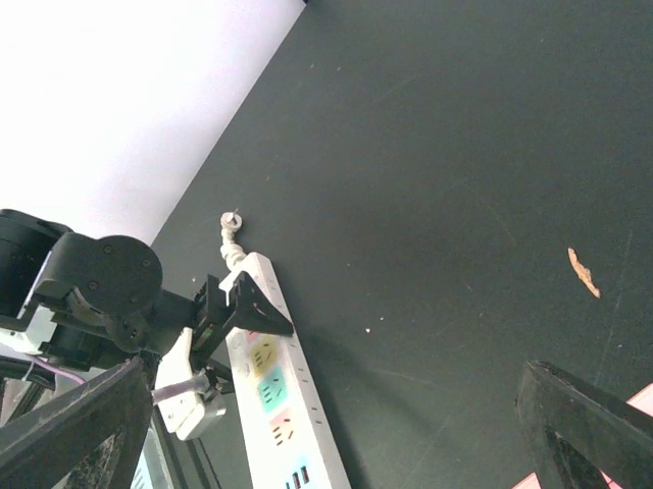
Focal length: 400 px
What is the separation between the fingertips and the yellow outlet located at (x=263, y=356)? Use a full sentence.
The straight-line distance between the gripper tips and the yellow outlet located at (x=263, y=356) is 32.6 cm.

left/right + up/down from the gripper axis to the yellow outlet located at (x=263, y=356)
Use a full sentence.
The alignment correction needed for the yellow outlet located at (x=263, y=356) in the gripper's frame is 6.7 cm left and 20.7 cm down.

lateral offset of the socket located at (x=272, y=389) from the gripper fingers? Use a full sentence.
To line the gripper up with the socket located at (x=272, y=389), it needs to move 5.3 cm left.

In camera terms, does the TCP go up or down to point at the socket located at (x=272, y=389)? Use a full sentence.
To point right at the socket located at (x=272, y=389), the image-frame shift for the gripper is down.

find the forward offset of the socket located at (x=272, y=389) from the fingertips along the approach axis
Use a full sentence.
For the fingertips to be even with the socket located at (x=272, y=389), the arm must advance 20.7 cm.

